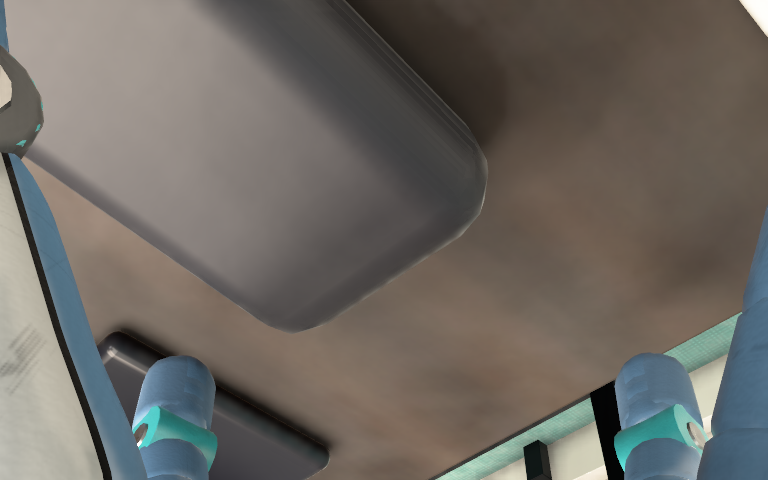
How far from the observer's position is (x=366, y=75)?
114 mm

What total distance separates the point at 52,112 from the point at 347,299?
0.201ft

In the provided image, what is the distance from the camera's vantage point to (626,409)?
147mm

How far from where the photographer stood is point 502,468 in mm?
1514

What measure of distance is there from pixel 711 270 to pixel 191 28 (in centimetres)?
12.6

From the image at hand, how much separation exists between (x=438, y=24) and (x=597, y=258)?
6.7 cm

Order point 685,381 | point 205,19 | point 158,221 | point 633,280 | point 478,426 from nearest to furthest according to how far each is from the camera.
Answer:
1. point 205,19
2. point 158,221
3. point 685,381
4. point 633,280
5. point 478,426

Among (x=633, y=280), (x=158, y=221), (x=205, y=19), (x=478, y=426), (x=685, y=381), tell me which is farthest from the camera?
(x=478, y=426)

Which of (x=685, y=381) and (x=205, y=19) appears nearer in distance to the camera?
(x=205, y=19)

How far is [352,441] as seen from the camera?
0.703 ft

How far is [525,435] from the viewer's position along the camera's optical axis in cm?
144.2

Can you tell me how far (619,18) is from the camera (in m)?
0.129

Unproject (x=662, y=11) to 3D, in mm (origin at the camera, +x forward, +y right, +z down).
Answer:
(128, 50, -41)

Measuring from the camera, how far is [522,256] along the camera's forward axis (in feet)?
0.544

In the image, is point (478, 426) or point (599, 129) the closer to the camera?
point (599, 129)

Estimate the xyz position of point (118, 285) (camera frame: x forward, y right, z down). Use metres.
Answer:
(0.178, -0.065, 0.011)

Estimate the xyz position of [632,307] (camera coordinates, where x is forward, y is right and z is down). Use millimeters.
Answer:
(174, 60, 16)

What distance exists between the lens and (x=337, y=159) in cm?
11.8

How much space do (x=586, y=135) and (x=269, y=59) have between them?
0.226ft

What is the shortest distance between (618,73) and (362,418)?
0.394 ft

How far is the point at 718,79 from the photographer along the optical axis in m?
0.136

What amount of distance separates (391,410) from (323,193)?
0.100 metres

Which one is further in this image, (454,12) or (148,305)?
(148,305)
